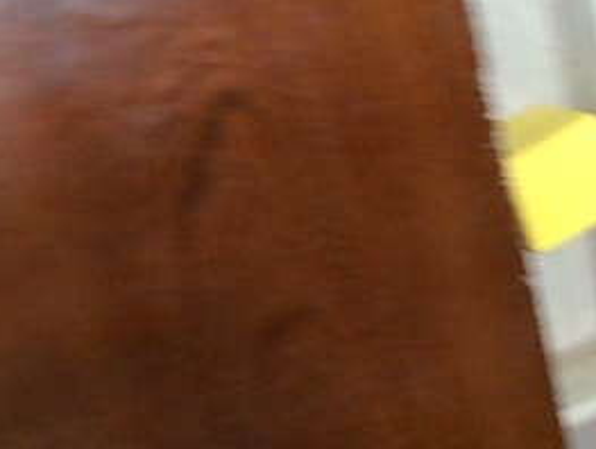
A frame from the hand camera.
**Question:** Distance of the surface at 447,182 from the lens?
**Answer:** Around 14.0 inches.

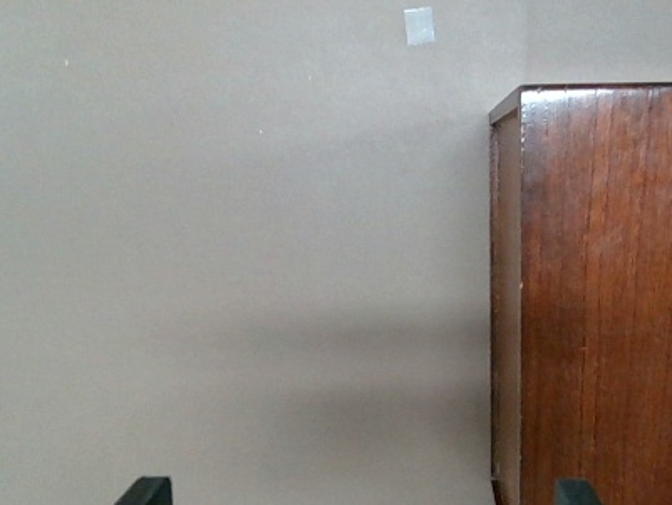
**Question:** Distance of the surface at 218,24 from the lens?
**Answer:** Around 22.7 inches.

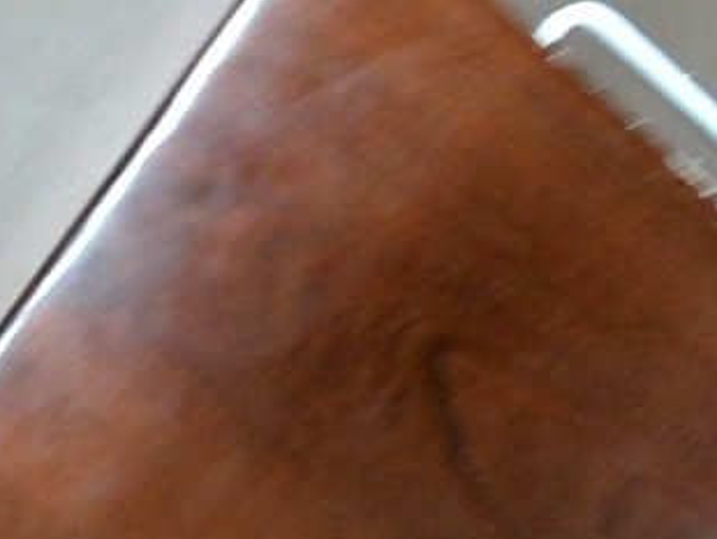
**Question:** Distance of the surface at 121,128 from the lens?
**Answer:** Around 18.7 inches.

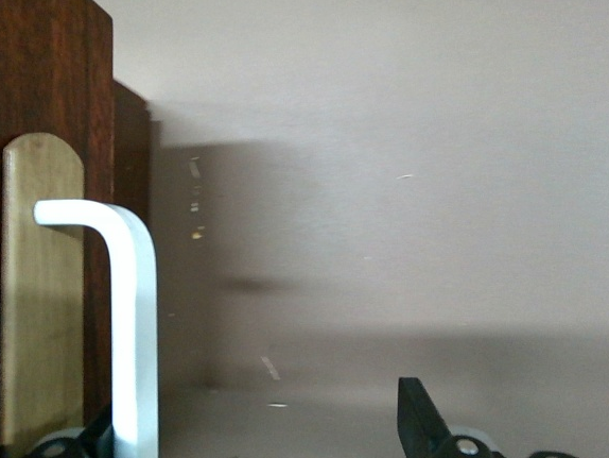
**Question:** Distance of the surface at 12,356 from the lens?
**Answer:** Around 4.7 inches.

